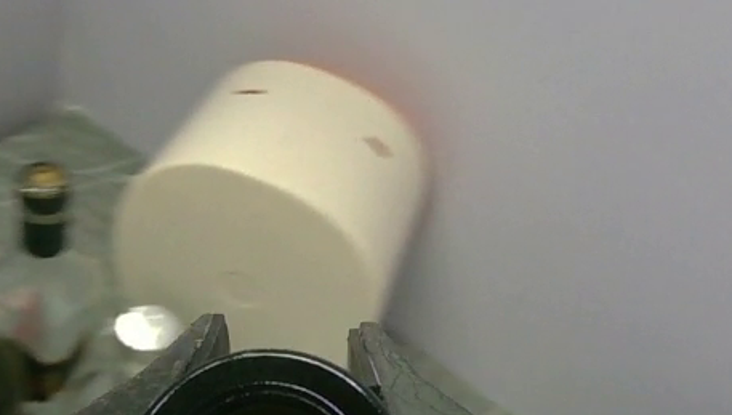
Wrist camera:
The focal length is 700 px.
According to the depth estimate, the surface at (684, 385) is 0.620m from the camera.
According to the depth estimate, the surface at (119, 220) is 0.544m from the camera.
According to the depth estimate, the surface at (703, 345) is 0.596m from the camera.
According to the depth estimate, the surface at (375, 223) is 0.527m from the camera.
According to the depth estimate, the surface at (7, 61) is 0.764m from the camera.
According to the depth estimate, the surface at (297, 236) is 0.504m from the camera.
